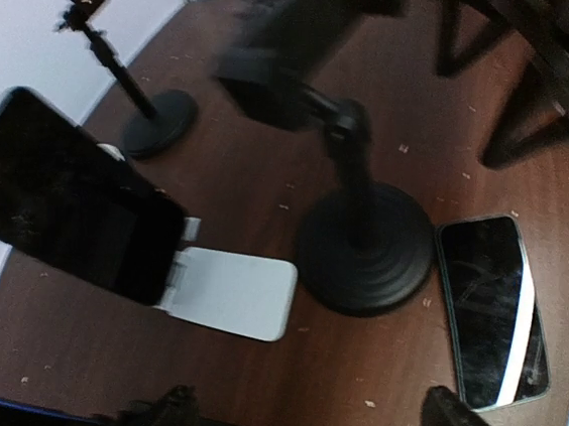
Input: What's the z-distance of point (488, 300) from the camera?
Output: 21.5 centimetres.
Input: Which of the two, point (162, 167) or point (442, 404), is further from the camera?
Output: Point (162, 167).
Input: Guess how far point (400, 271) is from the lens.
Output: 23.5 centimetres.
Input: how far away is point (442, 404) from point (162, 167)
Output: 37.6 centimetres.
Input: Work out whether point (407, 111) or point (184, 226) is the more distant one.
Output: Point (407, 111).
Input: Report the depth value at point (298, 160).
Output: 32.9 centimetres.
